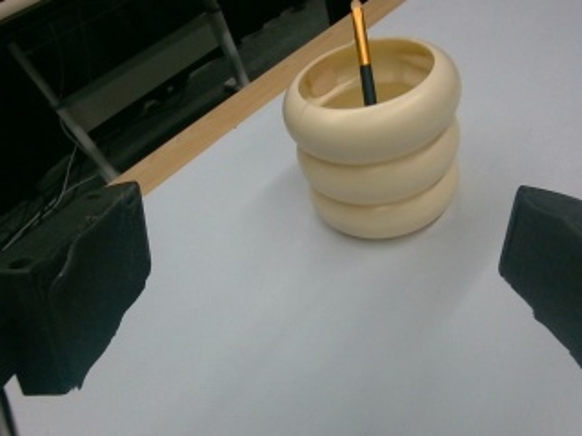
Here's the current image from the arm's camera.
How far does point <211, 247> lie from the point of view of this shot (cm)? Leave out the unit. 30.8
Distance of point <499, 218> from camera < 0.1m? No.
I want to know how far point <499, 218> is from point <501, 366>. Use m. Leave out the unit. 0.098
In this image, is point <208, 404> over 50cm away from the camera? No.
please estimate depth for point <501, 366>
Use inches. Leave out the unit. 7.6
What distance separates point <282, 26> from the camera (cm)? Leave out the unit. 243.9
